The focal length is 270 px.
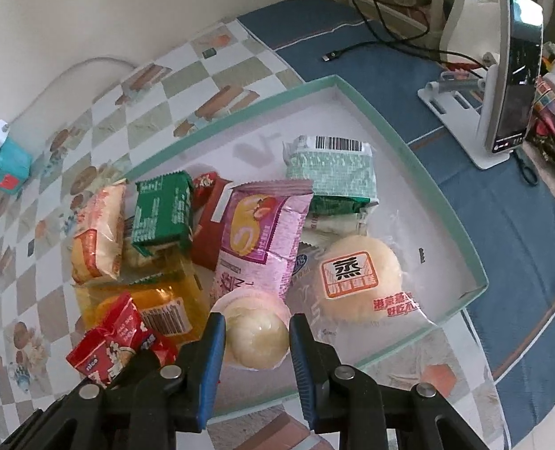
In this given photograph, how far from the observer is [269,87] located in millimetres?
287

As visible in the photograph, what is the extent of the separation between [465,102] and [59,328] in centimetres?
53.4

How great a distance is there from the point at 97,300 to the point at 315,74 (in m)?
0.320

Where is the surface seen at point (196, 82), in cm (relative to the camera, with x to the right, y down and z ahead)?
(-10.4, -19.3, 32.1)

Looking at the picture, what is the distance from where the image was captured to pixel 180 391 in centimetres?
6.7

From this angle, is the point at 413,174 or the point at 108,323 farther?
the point at 413,174

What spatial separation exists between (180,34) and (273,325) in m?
0.500

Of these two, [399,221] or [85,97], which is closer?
[399,221]

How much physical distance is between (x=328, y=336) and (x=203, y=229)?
12.1 cm

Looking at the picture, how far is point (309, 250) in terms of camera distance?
195 millimetres

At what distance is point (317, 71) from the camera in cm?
28.9

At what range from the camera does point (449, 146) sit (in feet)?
0.735

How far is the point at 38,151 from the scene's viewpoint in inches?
14.78

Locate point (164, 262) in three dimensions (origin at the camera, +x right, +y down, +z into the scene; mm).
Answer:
(-86, 28, 195)

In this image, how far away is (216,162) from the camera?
0.257m

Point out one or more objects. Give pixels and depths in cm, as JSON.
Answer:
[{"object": "shallow teal-rimmed tray", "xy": [405, 148], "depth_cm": 19.9}, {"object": "small pale jelly cup", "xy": [256, 335], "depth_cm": 10.7}]

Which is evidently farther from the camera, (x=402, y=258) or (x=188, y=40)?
(x=188, y=40)

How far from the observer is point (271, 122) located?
0.263m
